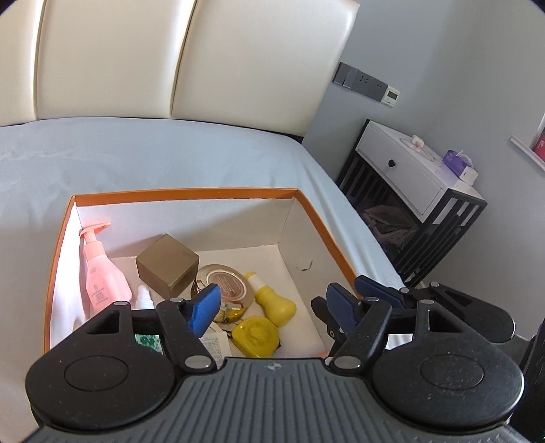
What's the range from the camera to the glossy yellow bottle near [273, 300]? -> 30.6 centimeters.
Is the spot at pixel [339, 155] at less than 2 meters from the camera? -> Yes.
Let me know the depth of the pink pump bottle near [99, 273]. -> 22.6 centimeters.
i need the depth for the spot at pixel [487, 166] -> 76.6 centimeters.
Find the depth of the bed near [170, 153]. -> 53.1 centimeters.
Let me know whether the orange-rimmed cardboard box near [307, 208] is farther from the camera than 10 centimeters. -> Yes.
